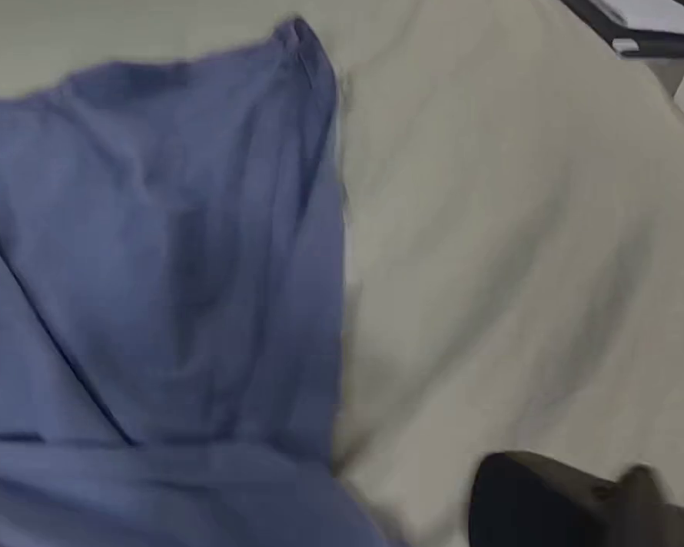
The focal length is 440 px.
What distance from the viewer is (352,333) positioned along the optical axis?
0.655 ft

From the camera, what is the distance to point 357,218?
0.743 feet

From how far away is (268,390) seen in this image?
18.7 centimetres

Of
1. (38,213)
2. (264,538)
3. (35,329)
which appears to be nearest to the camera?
(264,538)

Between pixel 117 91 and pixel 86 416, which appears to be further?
pixel 117 91

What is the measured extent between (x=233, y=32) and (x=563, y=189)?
0.875 ft

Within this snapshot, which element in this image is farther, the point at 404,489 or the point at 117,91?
the point at 117,91

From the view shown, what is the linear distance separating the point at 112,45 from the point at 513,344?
0.382m

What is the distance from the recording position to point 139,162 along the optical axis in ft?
0.784

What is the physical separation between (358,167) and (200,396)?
147mm

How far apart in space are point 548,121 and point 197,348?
0.822ft

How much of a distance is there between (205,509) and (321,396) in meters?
0.070

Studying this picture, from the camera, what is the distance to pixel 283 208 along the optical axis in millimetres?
229

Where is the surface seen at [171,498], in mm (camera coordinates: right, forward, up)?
(-68, 162, -98)

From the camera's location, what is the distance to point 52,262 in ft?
0.704

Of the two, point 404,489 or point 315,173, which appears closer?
point 404,489

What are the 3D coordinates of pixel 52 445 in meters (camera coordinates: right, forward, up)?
(-0.134, 0.168, -0.087)

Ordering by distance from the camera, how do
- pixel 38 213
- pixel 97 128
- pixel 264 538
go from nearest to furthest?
pixel 264 538 < pixel 38 213 < pixel 97 128

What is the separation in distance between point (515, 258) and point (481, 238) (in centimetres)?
2.0

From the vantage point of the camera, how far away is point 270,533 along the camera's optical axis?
0.160 m

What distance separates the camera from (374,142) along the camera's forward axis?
250 millimetres

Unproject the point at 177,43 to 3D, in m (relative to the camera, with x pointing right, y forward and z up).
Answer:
(-0.125, 0.307, 0.191)

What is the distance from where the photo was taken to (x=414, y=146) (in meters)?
0.248
